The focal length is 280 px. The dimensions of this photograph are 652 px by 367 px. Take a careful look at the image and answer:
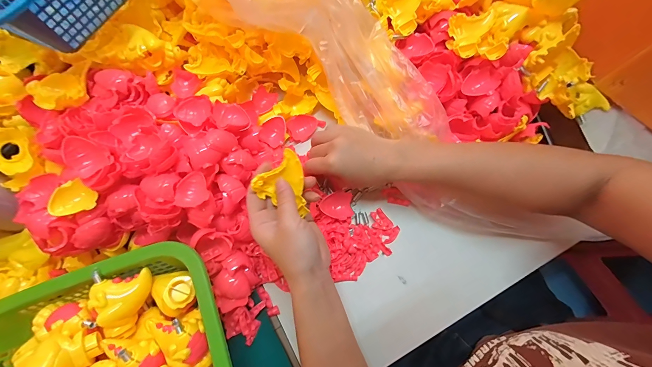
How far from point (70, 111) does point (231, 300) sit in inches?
11.77

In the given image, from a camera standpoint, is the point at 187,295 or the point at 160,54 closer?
the point at 187,295

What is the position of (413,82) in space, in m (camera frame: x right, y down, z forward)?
(0.107, -0.124, 0.348)

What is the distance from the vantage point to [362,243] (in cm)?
37.8

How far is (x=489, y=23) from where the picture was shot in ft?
1.24

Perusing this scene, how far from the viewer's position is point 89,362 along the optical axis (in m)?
0.29

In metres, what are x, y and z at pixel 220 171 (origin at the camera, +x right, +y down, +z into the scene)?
(-0.132, -0.015, 0.355)

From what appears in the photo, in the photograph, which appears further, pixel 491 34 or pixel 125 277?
pixel 491 34

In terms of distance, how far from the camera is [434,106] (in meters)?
0.35

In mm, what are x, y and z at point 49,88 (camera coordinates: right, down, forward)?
(-338, -116, 348)

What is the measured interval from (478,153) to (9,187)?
0.56 m

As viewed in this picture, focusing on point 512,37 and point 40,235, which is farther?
point 512,37

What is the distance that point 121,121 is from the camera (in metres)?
0.34

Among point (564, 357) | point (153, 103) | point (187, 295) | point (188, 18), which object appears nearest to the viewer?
point (564, 357)

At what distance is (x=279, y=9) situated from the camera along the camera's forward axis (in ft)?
1.12

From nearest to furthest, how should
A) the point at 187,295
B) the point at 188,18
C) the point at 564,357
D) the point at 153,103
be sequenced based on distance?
1. the point at 564,357
2. the point at 187,295
3. the point at 153,103
4. the point at 188,18

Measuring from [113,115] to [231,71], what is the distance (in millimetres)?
156

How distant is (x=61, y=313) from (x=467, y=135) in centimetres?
53.3

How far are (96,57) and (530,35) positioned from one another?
56.7 centimetres

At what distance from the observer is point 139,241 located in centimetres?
37.4

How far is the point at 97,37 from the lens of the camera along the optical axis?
367 millimetres

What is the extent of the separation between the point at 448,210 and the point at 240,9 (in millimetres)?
354

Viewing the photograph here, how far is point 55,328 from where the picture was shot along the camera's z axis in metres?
0.29
